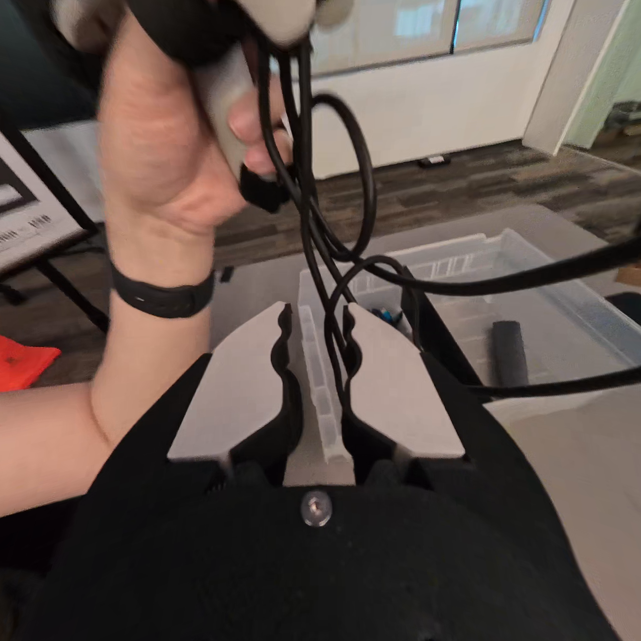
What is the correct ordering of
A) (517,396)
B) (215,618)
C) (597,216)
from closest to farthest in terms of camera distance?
(215,618) < (517,396) < (597,216)

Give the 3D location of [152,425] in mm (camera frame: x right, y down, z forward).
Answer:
(-44, 27, 70)

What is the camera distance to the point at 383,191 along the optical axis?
2.331 metres

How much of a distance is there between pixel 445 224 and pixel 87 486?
659mm

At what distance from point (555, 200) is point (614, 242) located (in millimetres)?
551

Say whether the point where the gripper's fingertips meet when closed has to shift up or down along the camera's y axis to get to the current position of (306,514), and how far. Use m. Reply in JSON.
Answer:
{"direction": "down", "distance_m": 0.043}

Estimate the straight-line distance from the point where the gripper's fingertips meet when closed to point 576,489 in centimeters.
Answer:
30.3

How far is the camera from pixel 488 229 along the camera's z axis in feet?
1.729

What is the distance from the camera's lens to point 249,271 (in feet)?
1.718

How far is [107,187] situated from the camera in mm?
135

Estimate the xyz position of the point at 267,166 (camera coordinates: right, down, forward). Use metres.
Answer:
(-0.027, -0.079, 0.138)

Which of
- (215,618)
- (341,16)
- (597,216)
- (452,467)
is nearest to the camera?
(215,618)

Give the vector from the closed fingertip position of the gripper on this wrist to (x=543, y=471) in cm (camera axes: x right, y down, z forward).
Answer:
(21.6, 15.2, 11.4)

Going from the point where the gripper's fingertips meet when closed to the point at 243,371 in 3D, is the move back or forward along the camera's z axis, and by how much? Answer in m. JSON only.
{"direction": "back", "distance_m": 0.058}

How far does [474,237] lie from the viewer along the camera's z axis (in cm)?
34.9

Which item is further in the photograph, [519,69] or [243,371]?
[519,69]

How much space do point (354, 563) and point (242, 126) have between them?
0.158 metres

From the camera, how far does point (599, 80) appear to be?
2264 mm

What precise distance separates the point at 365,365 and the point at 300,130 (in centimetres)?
10.6

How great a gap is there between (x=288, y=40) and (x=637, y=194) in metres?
2.958

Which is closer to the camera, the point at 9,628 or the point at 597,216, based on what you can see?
the point at 9,628

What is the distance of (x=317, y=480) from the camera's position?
274 millimetres

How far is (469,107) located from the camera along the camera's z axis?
2394 millimetres

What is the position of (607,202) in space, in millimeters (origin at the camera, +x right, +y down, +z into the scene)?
(1971, -814, 1849)

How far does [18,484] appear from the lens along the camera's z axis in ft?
0.697

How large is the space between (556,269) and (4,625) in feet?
1.538
